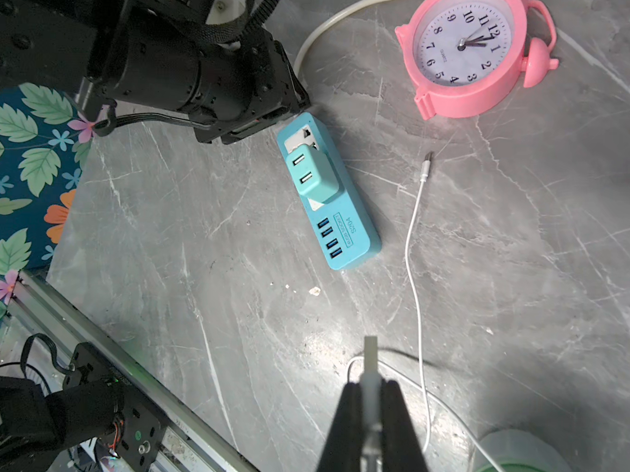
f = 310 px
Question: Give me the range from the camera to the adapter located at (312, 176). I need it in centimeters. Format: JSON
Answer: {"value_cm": 29}

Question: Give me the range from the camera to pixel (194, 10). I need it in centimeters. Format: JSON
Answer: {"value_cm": 19}

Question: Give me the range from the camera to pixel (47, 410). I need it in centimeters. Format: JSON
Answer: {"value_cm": 41}

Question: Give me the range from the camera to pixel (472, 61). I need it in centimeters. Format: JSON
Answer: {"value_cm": 25}

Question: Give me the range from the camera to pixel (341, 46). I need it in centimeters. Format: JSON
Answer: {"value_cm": 36}

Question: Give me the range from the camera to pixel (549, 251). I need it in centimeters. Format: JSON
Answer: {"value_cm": 24}

